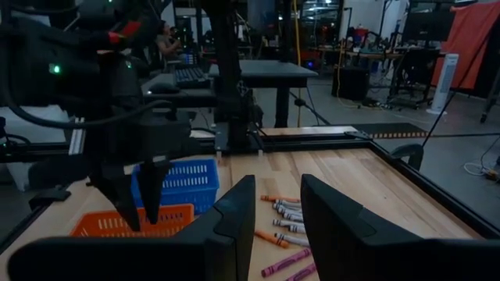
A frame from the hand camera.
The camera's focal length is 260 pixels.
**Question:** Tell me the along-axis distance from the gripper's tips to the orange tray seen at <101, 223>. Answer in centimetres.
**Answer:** 19.9 cm.

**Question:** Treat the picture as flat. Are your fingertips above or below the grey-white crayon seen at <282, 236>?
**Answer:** Above.

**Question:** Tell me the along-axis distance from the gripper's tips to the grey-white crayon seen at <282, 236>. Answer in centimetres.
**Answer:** 21.8 cm.

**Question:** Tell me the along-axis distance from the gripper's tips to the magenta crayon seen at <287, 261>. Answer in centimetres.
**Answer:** 17.2 cm.

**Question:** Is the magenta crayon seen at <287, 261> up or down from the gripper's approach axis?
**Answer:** Down.

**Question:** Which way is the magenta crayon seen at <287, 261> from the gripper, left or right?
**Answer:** Right.

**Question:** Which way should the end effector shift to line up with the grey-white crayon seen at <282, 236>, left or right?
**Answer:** Right.

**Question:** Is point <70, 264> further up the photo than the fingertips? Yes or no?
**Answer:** No.

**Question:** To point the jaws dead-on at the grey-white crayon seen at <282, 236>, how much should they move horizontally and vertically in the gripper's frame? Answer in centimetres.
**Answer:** 3.4 cm to the right and 21.9 cm down.

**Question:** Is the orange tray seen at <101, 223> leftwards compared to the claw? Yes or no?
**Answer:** Yes.

